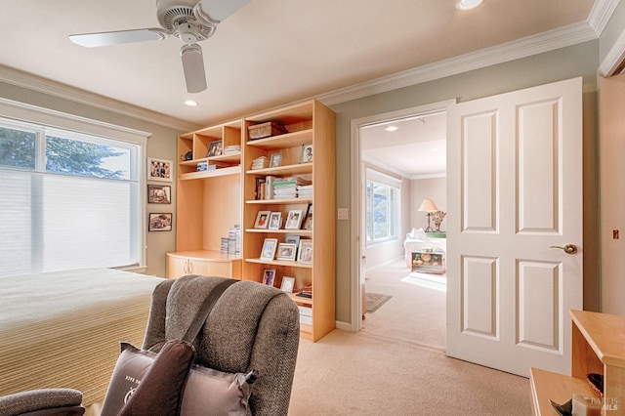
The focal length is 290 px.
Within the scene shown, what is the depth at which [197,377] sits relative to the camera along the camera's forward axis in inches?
35.4

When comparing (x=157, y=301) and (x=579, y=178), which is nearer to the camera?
(x=157, y=301)

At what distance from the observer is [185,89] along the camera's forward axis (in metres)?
3.00

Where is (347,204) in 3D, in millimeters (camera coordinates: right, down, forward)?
(367, -36, 3027)

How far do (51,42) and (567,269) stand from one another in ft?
13.3

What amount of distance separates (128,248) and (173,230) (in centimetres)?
57

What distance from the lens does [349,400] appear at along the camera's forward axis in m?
1.87

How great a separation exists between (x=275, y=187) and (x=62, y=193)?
220 cm

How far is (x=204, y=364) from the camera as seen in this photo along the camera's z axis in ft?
3.23

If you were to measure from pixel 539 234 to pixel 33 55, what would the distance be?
13.6ft

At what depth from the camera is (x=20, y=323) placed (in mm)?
1326

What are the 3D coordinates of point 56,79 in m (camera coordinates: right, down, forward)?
(-2.46, -1.23, 2.74)

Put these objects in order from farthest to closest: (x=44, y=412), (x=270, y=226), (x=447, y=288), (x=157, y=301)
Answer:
(x=270, y=226) → (x=447, y=288) → (x=157, y=301) → (x=44, y=412)

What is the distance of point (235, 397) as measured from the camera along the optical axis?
0.83 meters

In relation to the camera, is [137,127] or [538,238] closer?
[538,238]

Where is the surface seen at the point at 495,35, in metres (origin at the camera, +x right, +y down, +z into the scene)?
(1.33, -1.25, 2.08)

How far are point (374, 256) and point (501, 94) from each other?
5006 mm

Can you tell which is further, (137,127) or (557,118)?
(137,127)

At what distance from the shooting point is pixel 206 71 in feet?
8.48

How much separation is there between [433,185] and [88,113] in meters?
8.40

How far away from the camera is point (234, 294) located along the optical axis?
41.2 inches

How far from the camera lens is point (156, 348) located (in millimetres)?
1098

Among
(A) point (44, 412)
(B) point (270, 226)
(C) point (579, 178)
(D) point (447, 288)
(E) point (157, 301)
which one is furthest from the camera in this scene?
(B) point (270, 226)
